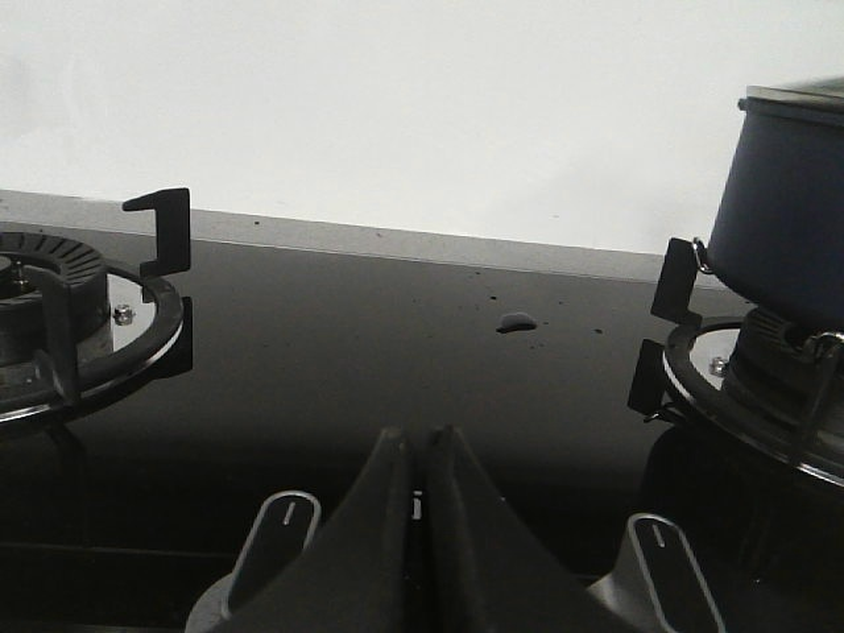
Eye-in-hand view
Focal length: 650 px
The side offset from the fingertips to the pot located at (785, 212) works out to sixteen centimetres right.
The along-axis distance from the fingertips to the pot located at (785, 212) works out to seventeen centimetres.
